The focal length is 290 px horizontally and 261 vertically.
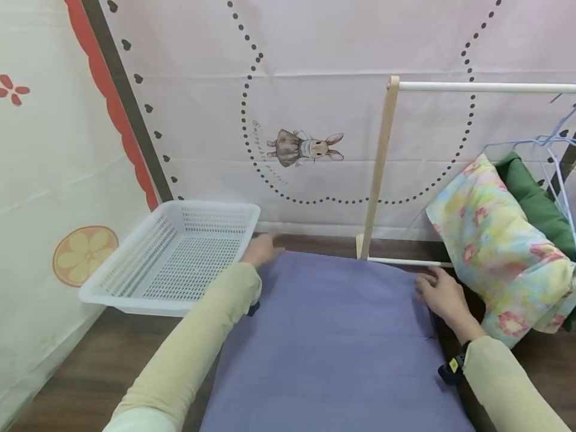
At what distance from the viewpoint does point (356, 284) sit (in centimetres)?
60.4

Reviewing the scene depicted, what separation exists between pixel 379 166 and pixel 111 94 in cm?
53.8

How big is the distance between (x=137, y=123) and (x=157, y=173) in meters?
0.136

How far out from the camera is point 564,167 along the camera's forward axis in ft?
1.988

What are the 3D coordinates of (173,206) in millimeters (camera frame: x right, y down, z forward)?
(-304, -29, 809)

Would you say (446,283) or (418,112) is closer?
(446,283)

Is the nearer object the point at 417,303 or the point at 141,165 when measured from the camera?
the point at 417,303

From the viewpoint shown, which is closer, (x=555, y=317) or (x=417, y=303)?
(x=555, y=317)

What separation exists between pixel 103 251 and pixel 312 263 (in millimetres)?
430

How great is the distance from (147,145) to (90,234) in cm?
25.3

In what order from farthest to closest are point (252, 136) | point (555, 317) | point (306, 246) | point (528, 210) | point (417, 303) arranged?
1. point (306, 246)
2. point (252, 136)
3. point (417, 303)
4. point (528, 210)
5. point (555, 317)

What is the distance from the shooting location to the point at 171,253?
0.776 meters

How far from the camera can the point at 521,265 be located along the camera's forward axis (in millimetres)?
415

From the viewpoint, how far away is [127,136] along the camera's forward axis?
65.2cm

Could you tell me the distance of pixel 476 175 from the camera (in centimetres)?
58.0

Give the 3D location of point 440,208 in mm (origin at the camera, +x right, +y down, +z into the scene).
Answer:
(357, -20, 657)

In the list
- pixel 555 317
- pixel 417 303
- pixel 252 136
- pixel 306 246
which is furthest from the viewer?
pixel 306 246

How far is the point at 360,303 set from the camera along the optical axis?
0.570m

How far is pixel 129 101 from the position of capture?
636 mm

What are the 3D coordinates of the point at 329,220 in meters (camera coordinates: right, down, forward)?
(0.115, 0.012, 0.792)

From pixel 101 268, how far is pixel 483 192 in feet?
2.512

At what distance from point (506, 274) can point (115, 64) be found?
81.9cm

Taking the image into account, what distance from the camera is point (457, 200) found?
62.0 cm
